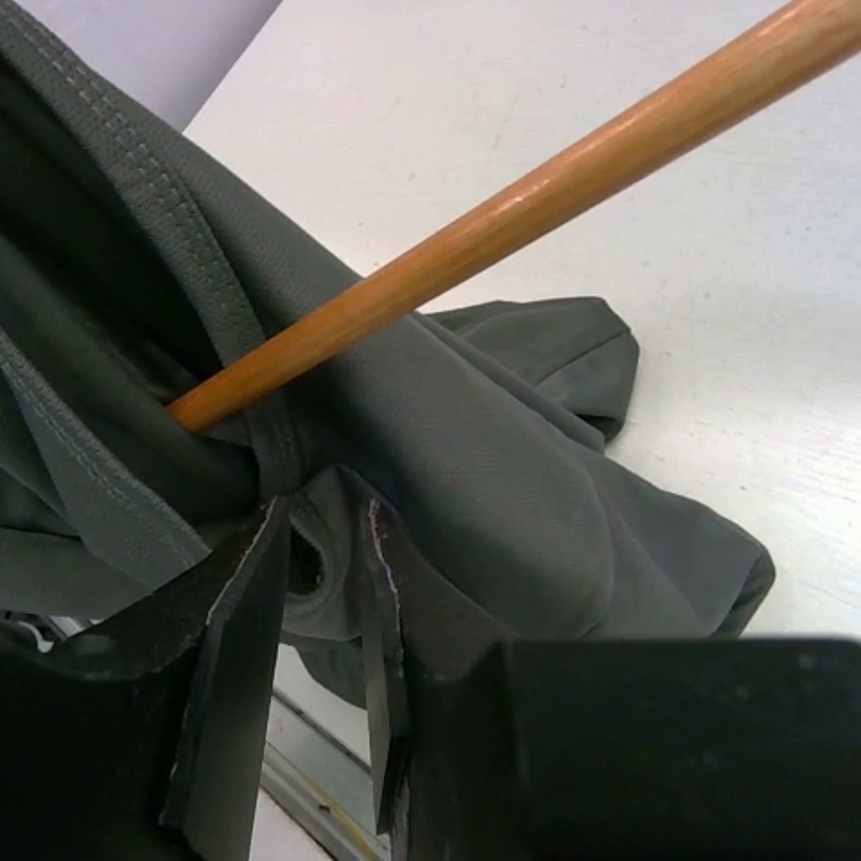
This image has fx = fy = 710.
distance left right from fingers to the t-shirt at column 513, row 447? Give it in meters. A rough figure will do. 0.05 m right
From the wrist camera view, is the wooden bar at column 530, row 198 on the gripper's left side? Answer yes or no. no
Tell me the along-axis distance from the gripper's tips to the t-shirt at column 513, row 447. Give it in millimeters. 32 mm
